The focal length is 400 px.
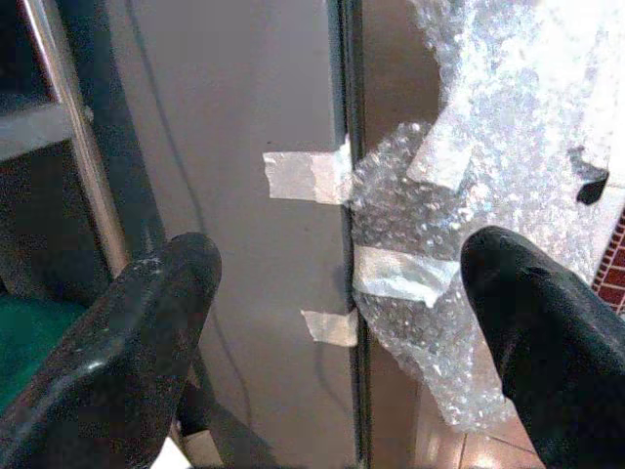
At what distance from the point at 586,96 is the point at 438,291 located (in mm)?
137

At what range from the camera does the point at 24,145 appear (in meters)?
0.272

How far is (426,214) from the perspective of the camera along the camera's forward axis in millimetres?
230

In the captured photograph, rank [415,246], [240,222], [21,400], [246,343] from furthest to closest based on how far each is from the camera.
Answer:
[246,343], [240,222], [415,246], [21,400]

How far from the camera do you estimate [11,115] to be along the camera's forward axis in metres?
0.264

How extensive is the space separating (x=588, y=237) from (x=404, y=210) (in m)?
0.132

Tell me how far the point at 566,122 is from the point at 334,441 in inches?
16.48

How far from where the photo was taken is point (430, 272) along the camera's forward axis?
25.2 cm

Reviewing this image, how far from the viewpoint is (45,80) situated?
0.894 feet

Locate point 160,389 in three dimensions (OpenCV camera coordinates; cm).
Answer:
(-2.7, 2.7, 6.9)

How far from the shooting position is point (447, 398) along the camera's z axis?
0.312m

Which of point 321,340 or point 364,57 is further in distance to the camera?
point 321,340

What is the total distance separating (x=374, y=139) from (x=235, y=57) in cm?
10.4

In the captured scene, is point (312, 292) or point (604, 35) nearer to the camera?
point (604, 35)

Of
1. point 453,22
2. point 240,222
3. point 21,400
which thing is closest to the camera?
point 21,400

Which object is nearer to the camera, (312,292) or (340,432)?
(312,292)

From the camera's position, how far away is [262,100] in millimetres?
260

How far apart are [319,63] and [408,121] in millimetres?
60

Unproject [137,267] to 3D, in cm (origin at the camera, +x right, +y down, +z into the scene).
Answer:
(-3.3, 0.6, 7.3)

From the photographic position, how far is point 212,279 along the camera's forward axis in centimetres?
9.3

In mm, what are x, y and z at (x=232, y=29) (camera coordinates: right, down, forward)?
(-51, -126, 245)

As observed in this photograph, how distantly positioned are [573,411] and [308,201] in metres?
0.229

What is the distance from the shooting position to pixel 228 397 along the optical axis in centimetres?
53.1
